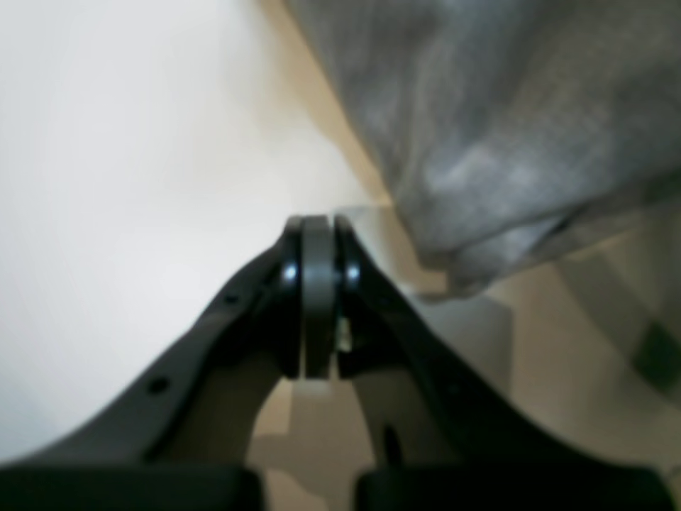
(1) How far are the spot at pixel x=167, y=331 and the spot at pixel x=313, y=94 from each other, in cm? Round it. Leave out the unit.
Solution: 11
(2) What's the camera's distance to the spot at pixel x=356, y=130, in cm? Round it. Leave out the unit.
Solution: 13
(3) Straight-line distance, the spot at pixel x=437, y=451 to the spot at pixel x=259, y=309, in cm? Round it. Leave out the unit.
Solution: 4
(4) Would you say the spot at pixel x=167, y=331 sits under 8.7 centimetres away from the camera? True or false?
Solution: false
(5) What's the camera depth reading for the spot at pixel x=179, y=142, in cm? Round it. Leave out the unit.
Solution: 14
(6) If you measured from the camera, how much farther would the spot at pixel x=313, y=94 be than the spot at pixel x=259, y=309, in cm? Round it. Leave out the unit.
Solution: 4
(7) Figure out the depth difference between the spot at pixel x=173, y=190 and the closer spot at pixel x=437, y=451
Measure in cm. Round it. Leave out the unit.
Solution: 8
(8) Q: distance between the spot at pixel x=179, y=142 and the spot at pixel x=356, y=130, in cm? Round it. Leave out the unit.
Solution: 6
